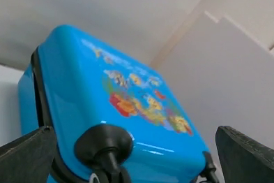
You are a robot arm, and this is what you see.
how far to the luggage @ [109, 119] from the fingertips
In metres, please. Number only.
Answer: 0.322
